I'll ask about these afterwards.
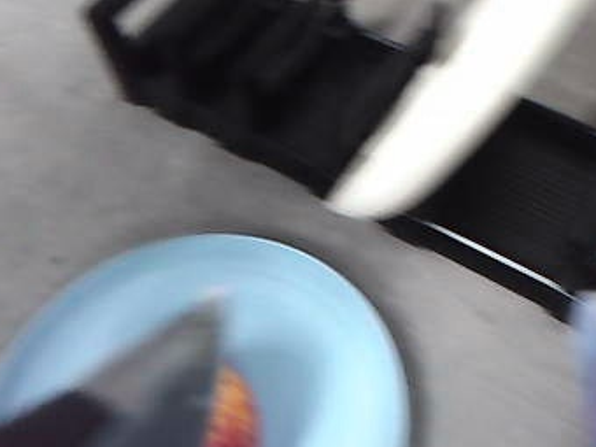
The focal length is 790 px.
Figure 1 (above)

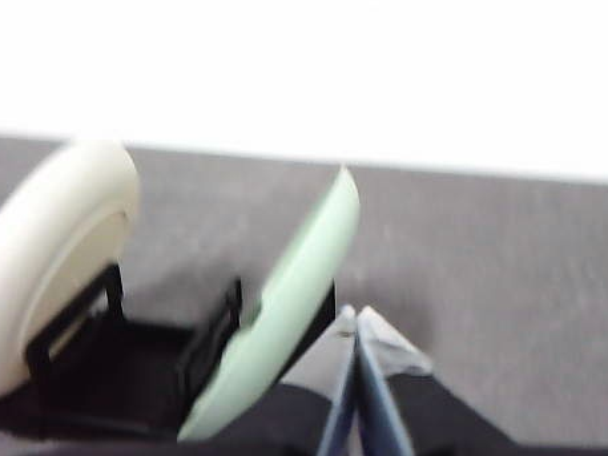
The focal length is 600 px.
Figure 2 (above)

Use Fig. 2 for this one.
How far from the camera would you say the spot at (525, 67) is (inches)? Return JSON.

{"result_in": 28.0}

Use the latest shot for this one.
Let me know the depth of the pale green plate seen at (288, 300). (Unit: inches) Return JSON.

{"result_in": 12.0}

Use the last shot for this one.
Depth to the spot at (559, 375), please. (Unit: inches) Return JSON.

{"result_in": 17.7}

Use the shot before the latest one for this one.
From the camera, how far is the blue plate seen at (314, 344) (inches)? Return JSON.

{"result_in": 16.3}

